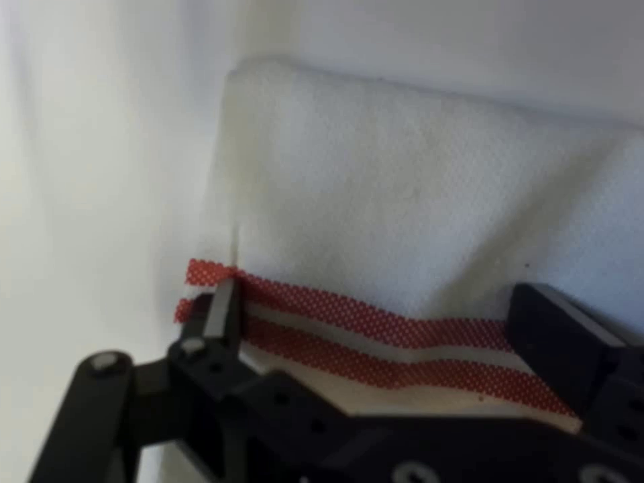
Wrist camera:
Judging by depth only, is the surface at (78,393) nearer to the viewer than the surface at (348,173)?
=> Yep.
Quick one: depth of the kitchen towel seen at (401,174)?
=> About 14.9 centimeters.
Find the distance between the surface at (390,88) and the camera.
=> About 14.7 centimeters.
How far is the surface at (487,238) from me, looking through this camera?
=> About 15.1 centimeters.
